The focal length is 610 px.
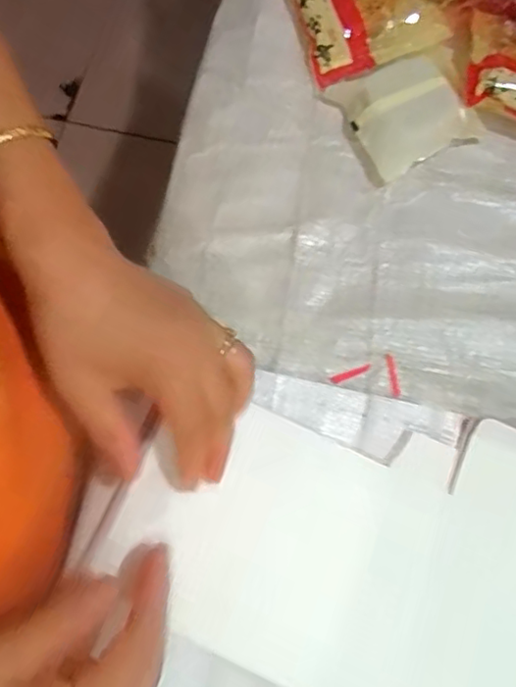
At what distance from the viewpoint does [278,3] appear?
48.2 centimetres

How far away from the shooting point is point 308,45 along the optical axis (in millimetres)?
467

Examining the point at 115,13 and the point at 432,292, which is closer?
the point at 432,292

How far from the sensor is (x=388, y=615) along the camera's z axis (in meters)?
0.384

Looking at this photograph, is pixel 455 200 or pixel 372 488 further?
pixel 455 200

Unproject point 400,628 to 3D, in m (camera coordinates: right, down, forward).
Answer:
(0.081, 0.157, 0.382)

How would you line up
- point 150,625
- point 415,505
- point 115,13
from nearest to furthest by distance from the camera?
point 150,625 → point 415,505 → point 115,13

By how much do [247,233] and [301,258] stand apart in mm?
42

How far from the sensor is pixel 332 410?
406 mm

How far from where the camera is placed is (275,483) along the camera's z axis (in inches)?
15.67

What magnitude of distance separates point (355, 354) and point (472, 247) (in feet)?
0.390

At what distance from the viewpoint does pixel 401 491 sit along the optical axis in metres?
0.396

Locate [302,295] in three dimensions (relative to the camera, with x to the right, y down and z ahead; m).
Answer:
(0.031, -0.035, 0.422)

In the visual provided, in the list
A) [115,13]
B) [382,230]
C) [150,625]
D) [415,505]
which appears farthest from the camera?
[115,13]

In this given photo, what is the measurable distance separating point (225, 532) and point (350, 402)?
109 mm

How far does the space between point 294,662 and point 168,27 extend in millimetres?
1289

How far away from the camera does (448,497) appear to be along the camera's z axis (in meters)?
0.393

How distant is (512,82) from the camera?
433 millimetres

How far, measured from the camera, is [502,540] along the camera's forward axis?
387 millimetres

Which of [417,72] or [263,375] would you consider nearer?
[263,375]

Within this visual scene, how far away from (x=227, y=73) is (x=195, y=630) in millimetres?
382

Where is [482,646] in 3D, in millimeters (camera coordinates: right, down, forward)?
(126, 165, 380)

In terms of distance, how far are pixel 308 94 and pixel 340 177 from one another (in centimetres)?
8.3
